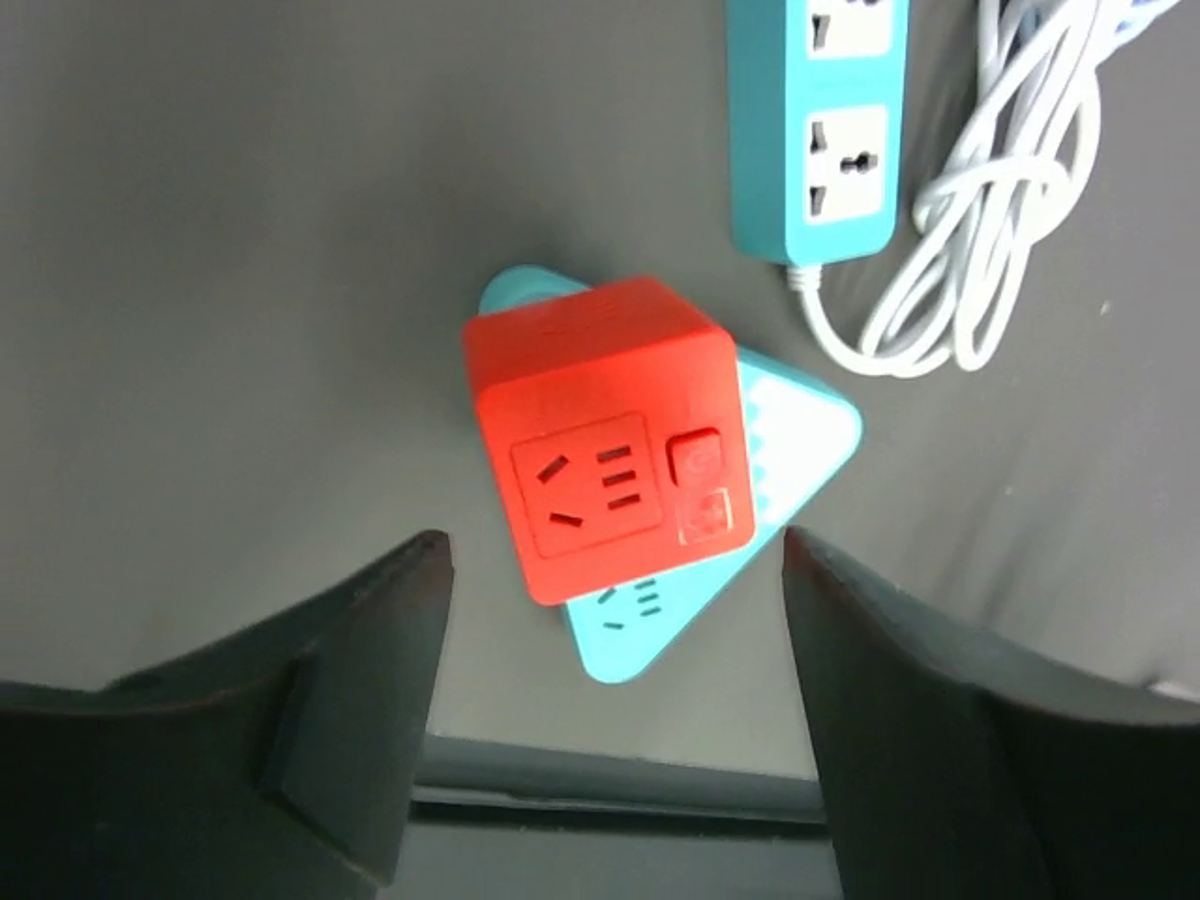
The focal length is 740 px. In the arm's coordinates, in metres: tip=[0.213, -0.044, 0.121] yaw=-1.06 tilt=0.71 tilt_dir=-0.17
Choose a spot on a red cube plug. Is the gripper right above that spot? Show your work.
Red cube plug: at (604, 435)
Spot straight below the gripper: (565, 503)
Error right in the picture ≈ 0.008 m
Error up in the picture ≈ 0.017 m
Picture right, in the arm's axes = (cos(yaw), sin(yaw)) = (cos(-1.06), sin(-1.06)) = (0.489, -0.872)
Picture up, in the arm's axes = (-sin(yaw), cos(yaw)) = (0.872, 0.489)
Move = error right × picture right + error up × picture up = 0.008 × (0.489, -0.872) + 0.017 × (0.872, 0.489) = (0.019, 0.001) m
New position = tip + move = (0.213, -0.044) + (0.019, 0.001) = (0.232, -0.043) m
Distance to move = √(0.019² + 0.001²) = 0.019 m
Lined up (within 0.02 m)? 0.019 < 0.02, so yes
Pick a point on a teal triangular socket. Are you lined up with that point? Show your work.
Teal triangular socket: at (797, 422)
Spot straight below the gripper: (565, 503)
Error right in the picture ≈ 0.103 m
Error up in the picture ≈ -0.006 m, ignoring height (the point only appears above the landing spot because of the viewpoint)
Picture right, in the arm's axes = (cos(yaw), sin(yaw)) = (cos(-1.06), sin(-1.06)) = (0.489, -0.872)
Picture up, in the arm's axes = (-sin(yaw), cos(yaw)) = (0.872, 0.489)
Move = error right × picture right + error up × picture up = 0.103 × (0.489, -0.872) + (-0.006) × (0.872, 0.489) = (0.045, -0.093) m
New position = tip + move = (0.213, -0.044) + (0.045, -0.093) = (0.258, -0.137) m
Distance to move = √(0.045² + (-0.093)²) = 0.103 m
Lined up (within 0.02 m)? 0.103 ≥ 0.02, so no
